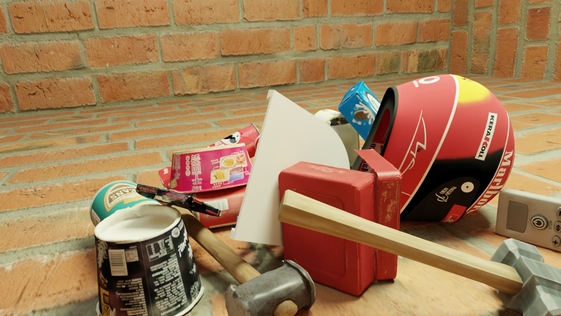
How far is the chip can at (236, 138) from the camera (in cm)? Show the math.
Opposite edges: (162, 183), (260, 134)
Physical span across the view ≈ 24.2 cm
Span in pixels = √((260 - 162)² + (183 - 134)²) = 110 px
Focal length ≈ 400 px
Depth = focal length · physical span / span in pixels = 400 · 24.2 / 110 = 88.0 cm
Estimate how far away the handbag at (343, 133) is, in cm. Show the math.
Opposite edges: (317, 111), (354, 162)
Physical span across the view ≈ 15.1 cm
Span in pixels = √((354 - 317)² + (162 - 111)²) = 63 px
Depth = focal length · physical span / span in pixels = 400 · 15.1 / 63 = 95.9 cm
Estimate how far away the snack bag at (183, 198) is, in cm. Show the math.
Opposite edges: (135, 188), (220, 210)
Physical span across the view ≈ 12.4 cm
Span in pixels = √((220 - 135)² + (210 - 188)²) = 88 px
Depth = focal length · physical span / span in pixels = 400 · 12.4 / 88 = 56.4 cm
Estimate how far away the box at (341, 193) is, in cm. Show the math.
Opposite edges: (357, 150), (357, 295)
Physical span across the view ≈ 19.4 cm
Span in pixels = 295 - 150 = 145 px
Depth = focal length · physical span / span in pixels = 400 · 19.4 / 145 = 53.5 cm
